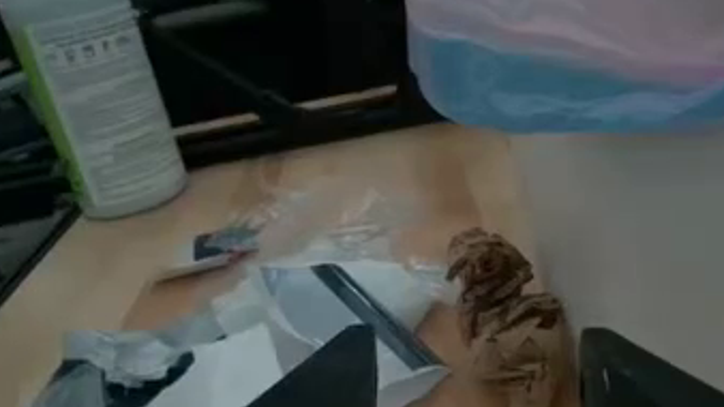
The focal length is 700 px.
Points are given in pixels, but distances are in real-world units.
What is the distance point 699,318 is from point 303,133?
0.617m

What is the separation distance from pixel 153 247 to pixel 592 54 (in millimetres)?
515

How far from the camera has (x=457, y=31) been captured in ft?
0.691

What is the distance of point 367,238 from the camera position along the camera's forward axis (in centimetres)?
56.4

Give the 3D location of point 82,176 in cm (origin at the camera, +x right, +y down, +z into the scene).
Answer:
(-27.7, -2.6, 70.9)

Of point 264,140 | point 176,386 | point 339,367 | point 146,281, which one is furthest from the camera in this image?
point 264,140

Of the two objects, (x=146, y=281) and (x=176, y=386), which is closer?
(x=176, y=386)

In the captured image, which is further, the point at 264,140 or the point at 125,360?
the point at 264,140

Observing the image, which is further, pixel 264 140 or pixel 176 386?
pixel 264 140

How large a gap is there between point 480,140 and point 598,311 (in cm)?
48.3

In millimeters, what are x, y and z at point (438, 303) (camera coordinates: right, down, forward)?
(52, 67, 460)

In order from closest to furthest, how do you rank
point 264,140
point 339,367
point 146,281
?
point 339,367 < point 146,281 < point 264,140

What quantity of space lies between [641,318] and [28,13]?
59.9cm

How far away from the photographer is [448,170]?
0.672 metres

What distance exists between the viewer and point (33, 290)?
602 mm

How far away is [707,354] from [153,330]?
1.155 ft

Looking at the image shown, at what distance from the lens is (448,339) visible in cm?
41.8

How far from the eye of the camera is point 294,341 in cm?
38.3

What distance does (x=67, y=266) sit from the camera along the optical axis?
0.637 metres

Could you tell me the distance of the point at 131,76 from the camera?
0.689m

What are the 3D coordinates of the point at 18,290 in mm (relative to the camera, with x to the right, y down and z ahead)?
(-294, 75, 608)

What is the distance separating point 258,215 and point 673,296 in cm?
47.1

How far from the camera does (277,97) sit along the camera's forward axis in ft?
2.645
